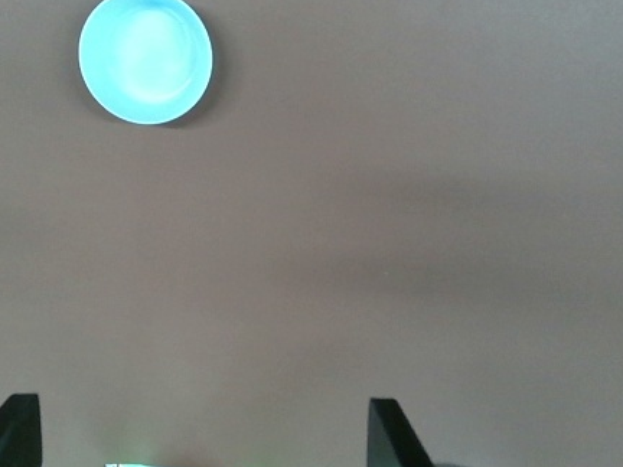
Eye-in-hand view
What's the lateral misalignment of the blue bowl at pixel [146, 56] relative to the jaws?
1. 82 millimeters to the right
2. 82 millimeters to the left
2
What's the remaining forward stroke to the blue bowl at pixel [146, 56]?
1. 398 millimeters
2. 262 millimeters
1
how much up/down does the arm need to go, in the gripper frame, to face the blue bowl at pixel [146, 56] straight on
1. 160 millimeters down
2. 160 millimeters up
2
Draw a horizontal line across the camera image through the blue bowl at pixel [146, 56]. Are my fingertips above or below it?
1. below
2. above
1
